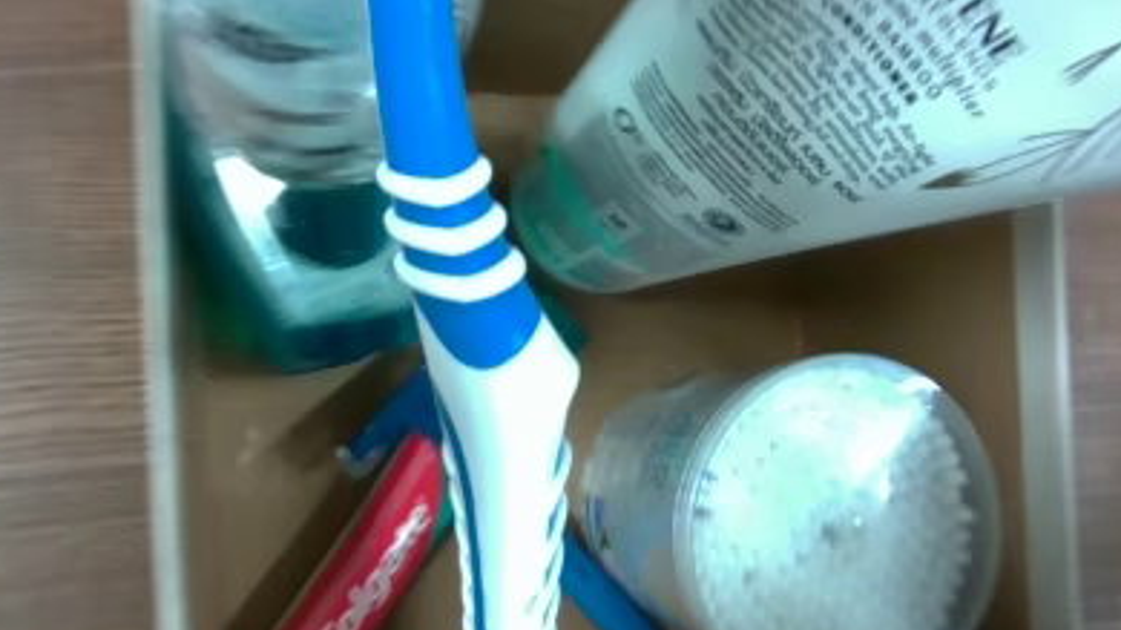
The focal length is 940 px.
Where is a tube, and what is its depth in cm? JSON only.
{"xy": [935, 41], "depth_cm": 11.8}
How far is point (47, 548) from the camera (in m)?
0.245
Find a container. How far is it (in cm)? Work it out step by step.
Location: (789, 487)
Edge pixels: (619, 575), (998, 508)
Apparent size = √((998 - 619)² + (575 - 508)²) = 385 px
True size ≈ 9.1 cm
Distance = focal length × true size / apparent size = 940 × 9.1 / 385 = 22.2 cm
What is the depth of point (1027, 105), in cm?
11.6
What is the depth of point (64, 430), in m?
0.247
